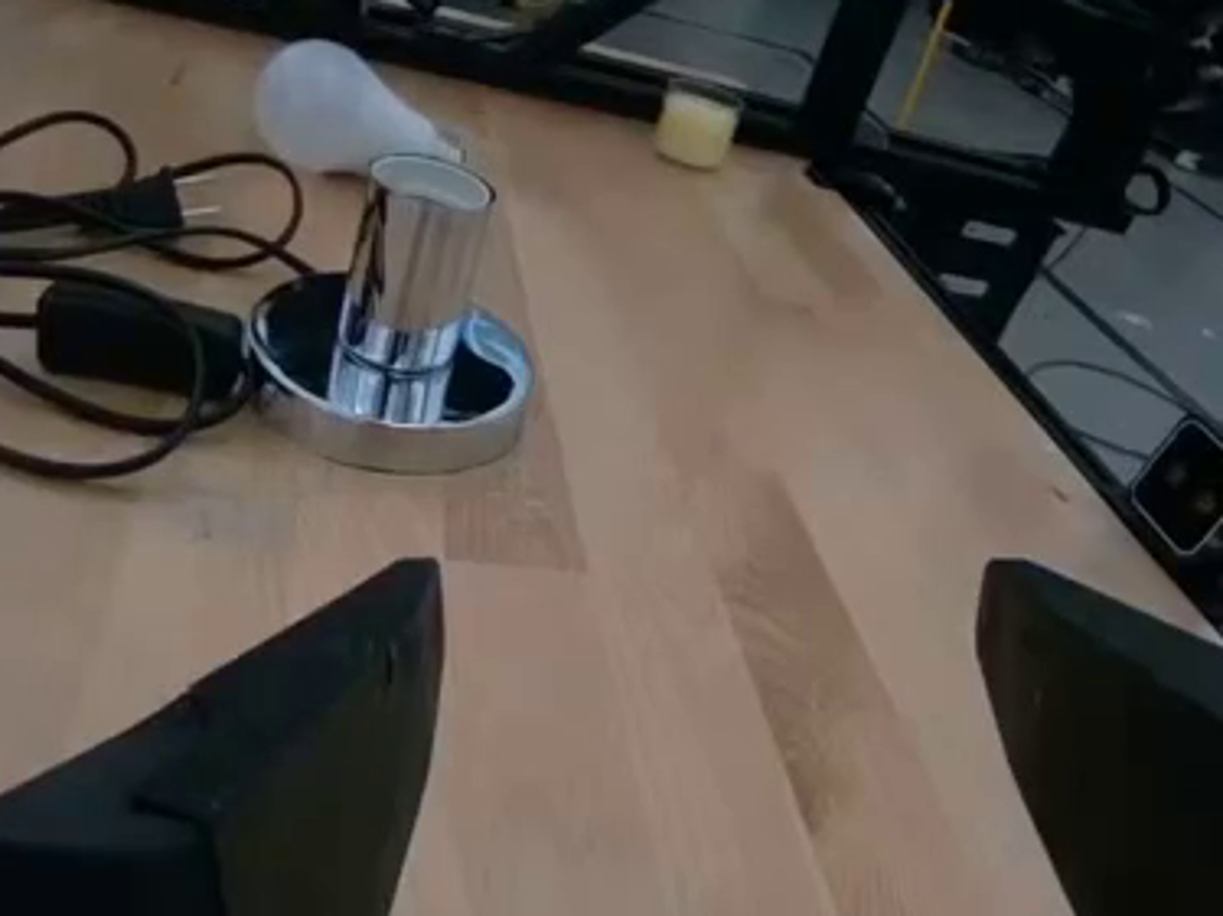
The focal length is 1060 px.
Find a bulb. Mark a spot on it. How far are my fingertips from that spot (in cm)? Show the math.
Where the fingertips would meet: at (709, 605), depth ≈ 11.0 cm
Bulb: at (337, 122), depth ≈ 49.0 cm
Ahead = object depth − fingertip depth = 49.0 − 11.0 = 38.0 cm
Right of the fingertips ≈ -13.7 cm
Down from the fingertips ≈ -15.8 cm
Straight-line distance = √(ahead² + right² + down²) = √(38.0² + (-13.7)² + (-15.8)²) = 43.4 cm
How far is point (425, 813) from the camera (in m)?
0.238
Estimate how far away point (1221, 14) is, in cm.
73.9
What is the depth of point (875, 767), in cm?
28.7
